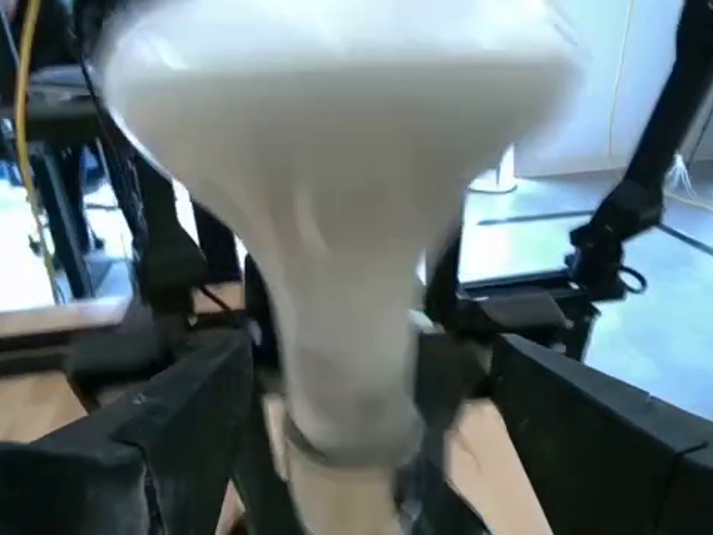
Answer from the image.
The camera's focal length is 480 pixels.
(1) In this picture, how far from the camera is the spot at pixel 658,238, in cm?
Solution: About 227.6cm
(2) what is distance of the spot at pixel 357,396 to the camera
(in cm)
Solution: About 11.4cm
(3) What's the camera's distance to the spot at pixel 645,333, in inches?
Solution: About 64.3in
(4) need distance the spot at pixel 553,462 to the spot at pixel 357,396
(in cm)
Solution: About 4.5cm
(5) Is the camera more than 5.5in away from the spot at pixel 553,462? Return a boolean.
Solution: False
